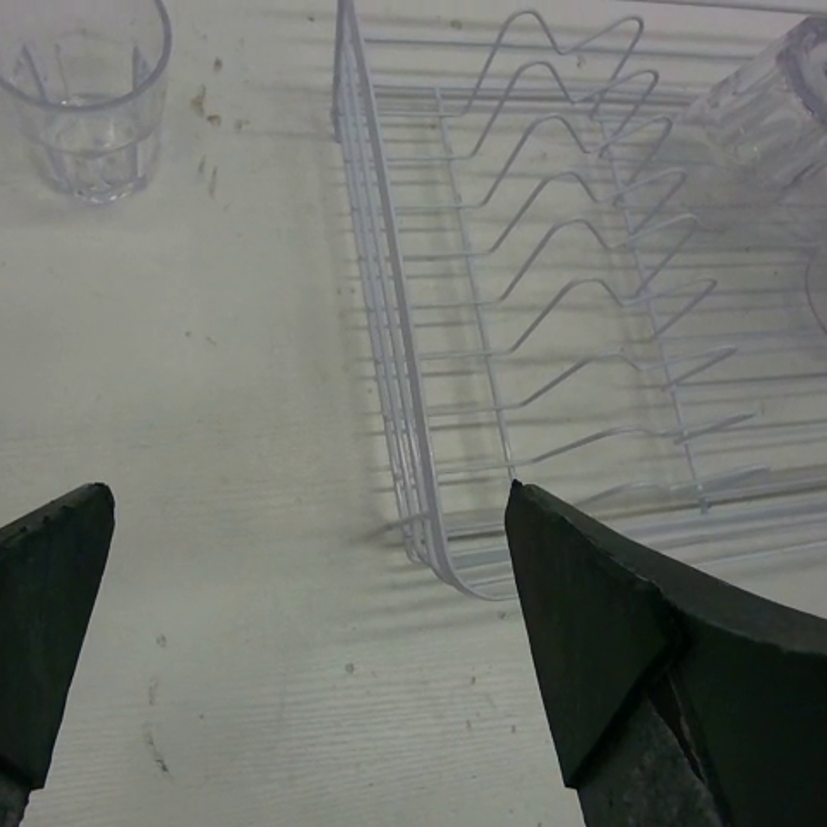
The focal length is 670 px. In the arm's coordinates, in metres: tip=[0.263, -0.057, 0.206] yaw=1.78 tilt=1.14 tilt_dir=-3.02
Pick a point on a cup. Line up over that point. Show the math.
Cup: pixel (81, 68)
Where the gripper would land: (241, 580)
Error right in the picture ≈ -0.099 m
Error up in the picture ≈ 0.266 m
Picture right, in the arm's axes = (cos(yaw), sin(yaw)) = (cos(1.78), sin(1.78)) = (-0.208, 0.978)
Picture up, in the arm's axes = (-sin(yaw), cos(yaw)) = (-0.978, -0.208)
Move = error right · picture right + error up · picture up = -0.099 · (-0.208, 0.978) + 0.266 · (-0.978, -0.208) = (-0.240, -0.152) m
Goal = tip + move = (0.263, -0.057) + (-0.240, -0.152) = (0.023, -0.209) m
Distance to move = √((-0.240)² + (-0.152)²) = 0.284 m
Already lined up (within 0.02 m)? 0.284 ≥ 0.02, so no
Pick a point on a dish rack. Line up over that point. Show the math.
Dish rack: pixel (610, 354)
Where the gripper would land: (241, 580)
Error right in the picture ≈ 0.212 m
Error up in the picture ≈ 0.133 m
Picture right, in the arm's axes = (cos(yaw), sin(yaw)) = (cos(1.78), sin(1.78)) = (-0.208, 0.978)
Picture up, in the arm's axes = (-sin(yaw), cos(yaw)) = (-0.978, -0.208)
Move = error right · picture right + error up · picture up = 0.212 · (-0.208, 0.978) + 0.133 · (-0.978, -0.208) = (-0.174, 0.180) m
Goal = tip + move = (0.263, -0.057) + (-0.174, 0.180) = (0.089, 0.123) m
Distance to move = √((-0.174)² + 0.180²) = 0.250 m
Already lined up (within 0.02 m)? 0.250 ≥ 0.02, so no
